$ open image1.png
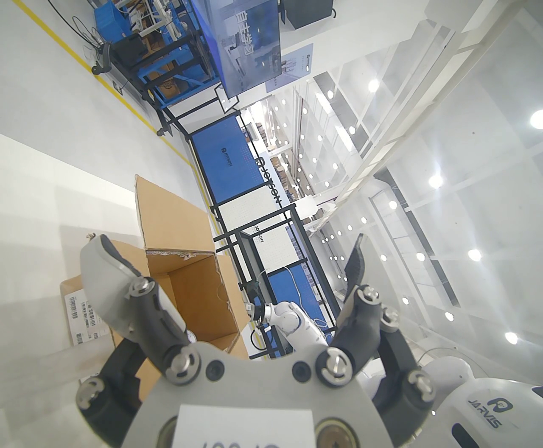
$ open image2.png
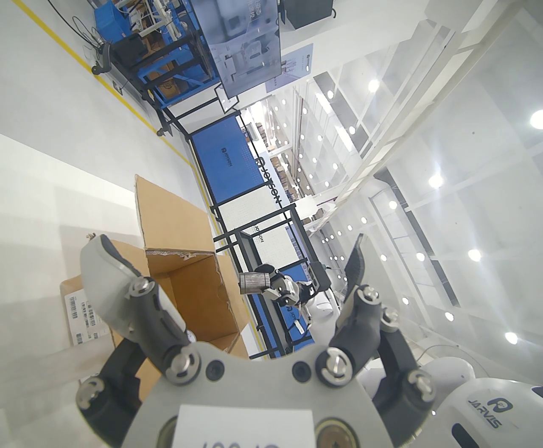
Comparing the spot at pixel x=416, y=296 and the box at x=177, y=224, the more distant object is the spot at pixel x=416, y=296.
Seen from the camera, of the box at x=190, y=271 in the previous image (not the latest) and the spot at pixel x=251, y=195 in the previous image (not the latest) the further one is the spot at pixel x=251, y=195 in the previous image (not the latest).
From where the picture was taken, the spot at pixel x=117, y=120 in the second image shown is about 179 cm away.
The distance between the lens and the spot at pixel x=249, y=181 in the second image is 350 cm.
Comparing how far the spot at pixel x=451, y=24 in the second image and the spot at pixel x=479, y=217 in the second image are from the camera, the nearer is the spot at pixel x=451, y=24 in the second image.
